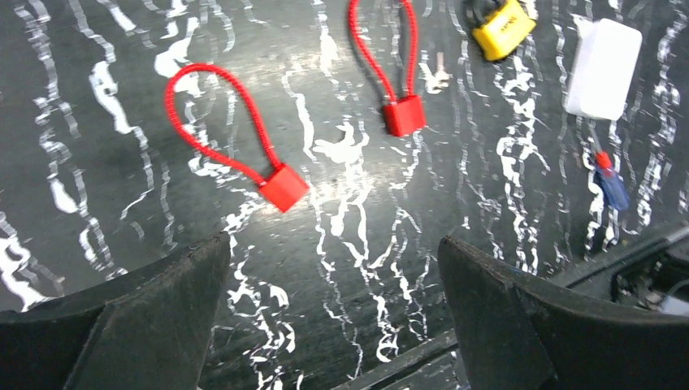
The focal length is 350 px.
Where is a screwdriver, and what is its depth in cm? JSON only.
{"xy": [616, 194], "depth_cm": 47.3}
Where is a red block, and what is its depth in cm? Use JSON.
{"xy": [405, 117], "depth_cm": 32.8}
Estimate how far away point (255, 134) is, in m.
0.302
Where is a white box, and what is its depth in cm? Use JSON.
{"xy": [608, 49], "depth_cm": 39.8}
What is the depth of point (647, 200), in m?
0.523
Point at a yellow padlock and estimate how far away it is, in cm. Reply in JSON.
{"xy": [503, 28], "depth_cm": 33.8}
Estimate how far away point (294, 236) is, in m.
0.335
